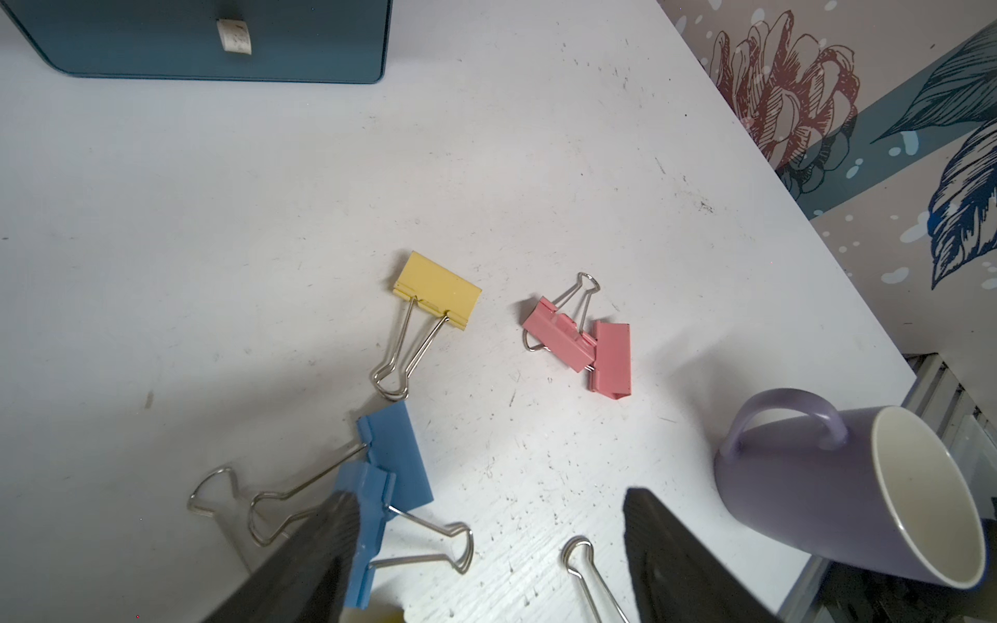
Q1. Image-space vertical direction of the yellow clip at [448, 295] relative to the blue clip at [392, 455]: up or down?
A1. up

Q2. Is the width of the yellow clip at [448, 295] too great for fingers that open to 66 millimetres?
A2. No.

